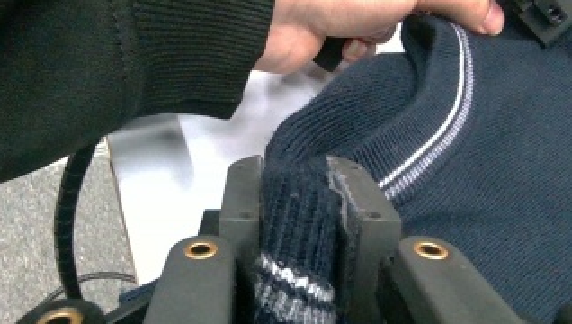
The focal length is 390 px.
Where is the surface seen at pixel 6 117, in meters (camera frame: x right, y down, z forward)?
(-0.086, -0.014, 0.115)

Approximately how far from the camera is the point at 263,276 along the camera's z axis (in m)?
0.073

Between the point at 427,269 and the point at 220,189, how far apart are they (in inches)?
5.45

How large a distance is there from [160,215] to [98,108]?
0.065 m

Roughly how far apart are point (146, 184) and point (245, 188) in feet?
0.379

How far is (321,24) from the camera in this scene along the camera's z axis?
174 millimetres

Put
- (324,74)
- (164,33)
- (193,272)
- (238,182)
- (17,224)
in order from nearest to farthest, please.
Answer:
(193,272) < (238,182) < (164,33) < (324,74) < (17,224)

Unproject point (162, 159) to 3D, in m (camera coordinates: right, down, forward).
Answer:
(-0.065, -0.001, 0.202)

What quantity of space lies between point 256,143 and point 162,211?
6.5cm

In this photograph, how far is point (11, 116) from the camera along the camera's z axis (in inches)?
4.56

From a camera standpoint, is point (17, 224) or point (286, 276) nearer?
point (286, 276)

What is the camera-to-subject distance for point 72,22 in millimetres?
116

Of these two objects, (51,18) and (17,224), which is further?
(17,224)

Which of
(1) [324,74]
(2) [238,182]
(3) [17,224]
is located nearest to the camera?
(2) [238,182]

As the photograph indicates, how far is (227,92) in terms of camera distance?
170 mm

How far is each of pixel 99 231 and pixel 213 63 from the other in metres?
0.855

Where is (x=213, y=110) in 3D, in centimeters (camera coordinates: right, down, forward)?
(-3.3, -2.3, 17.6)

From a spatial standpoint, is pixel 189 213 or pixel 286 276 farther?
pixel 189 213

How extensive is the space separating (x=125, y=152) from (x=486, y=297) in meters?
0.184

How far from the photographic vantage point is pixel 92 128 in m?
0.137

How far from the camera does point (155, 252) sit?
0.167 meters

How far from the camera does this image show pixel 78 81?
123 mm

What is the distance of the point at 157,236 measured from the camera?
0.172 m
